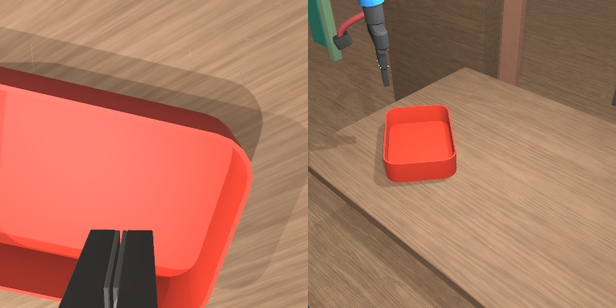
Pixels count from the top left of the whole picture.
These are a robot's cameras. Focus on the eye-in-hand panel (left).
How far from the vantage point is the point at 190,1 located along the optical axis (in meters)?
0.26

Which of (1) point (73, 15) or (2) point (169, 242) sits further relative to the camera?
(2) point (169, 242)

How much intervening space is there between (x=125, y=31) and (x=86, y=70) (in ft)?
0.15

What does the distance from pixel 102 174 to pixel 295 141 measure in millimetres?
175

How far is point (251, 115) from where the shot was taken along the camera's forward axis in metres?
0.29

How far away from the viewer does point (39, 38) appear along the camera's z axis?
0.901 feet

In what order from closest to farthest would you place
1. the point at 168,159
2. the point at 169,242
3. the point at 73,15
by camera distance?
the point at 73,15
the point at 168,159
the point at 169,242

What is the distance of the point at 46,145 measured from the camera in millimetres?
304

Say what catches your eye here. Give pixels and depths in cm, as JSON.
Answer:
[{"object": "bin", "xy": [79, 182], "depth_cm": 31.6}]

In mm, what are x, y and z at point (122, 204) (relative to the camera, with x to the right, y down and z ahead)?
(-30, 48, 324)

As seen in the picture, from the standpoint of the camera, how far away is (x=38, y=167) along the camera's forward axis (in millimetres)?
312

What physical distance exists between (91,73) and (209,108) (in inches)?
4.11

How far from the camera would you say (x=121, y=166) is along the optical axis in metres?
0.31

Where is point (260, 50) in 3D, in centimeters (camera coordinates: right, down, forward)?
(8.6, -8.3, 27.6)

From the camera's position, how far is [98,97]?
0.26 meters

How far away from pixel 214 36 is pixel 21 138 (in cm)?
18.8

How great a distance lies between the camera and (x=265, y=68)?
0.921 feet
